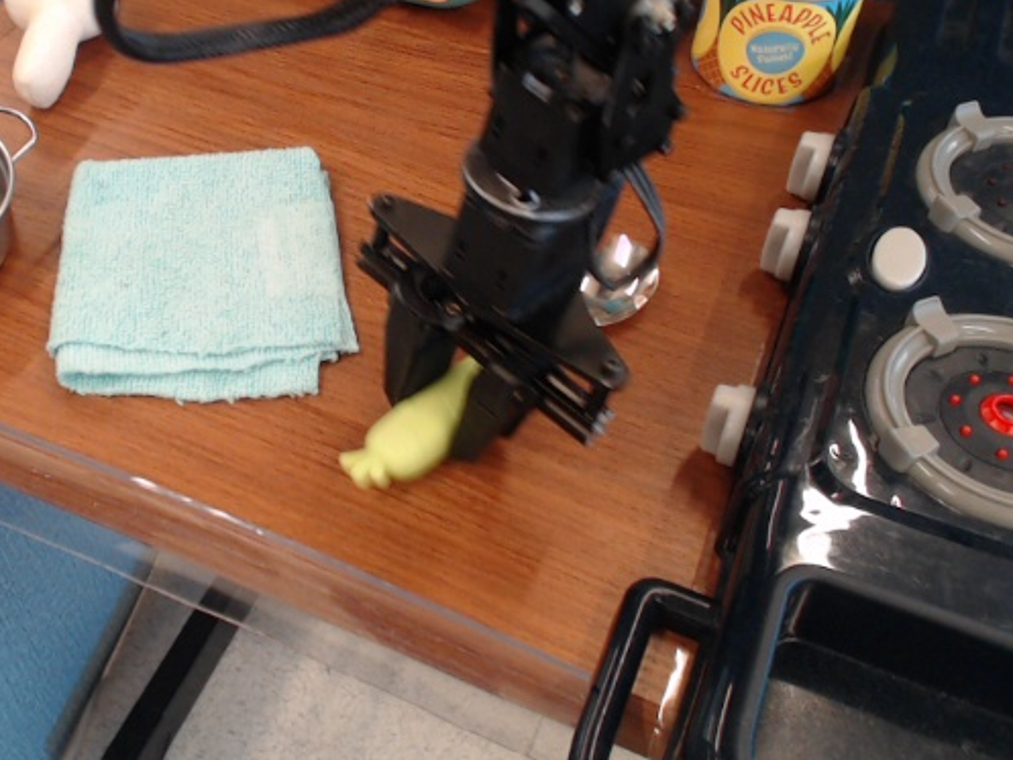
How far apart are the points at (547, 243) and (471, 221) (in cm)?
2.3
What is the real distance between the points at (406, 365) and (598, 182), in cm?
10.5
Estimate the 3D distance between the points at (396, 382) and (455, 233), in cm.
7.0
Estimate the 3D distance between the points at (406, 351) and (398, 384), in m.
0.017
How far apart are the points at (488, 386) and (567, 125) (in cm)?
9.7
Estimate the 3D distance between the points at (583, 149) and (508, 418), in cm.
9.5
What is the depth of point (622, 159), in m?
0.335
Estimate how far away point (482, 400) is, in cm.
38.8
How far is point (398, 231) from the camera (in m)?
0.392
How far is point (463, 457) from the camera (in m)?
0.409
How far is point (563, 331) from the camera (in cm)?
37.4
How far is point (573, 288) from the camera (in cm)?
38.8
